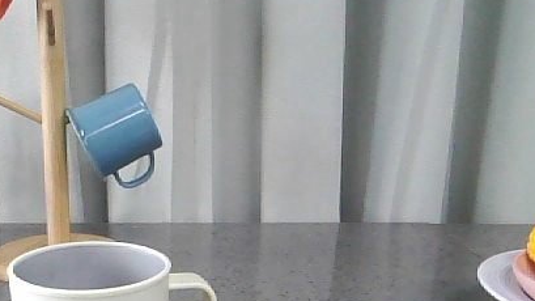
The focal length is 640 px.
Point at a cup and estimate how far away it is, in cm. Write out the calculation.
Pixel: (115, 127)
Edges: (89, 154), (153, 121)
Size in pixels = sqrt((153 - 89)**2 + (154 - 121)**2) = 72 px
Actual size ~ 6.5 cm
Depth = focal length * actual size / size in pixels = 640 * 6.5 / 72 = 57.8 cm
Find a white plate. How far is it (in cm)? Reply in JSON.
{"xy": [496, 278], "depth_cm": 48.7}
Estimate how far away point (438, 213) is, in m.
0.77
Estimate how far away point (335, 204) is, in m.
0.76
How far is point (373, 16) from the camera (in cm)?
71.0
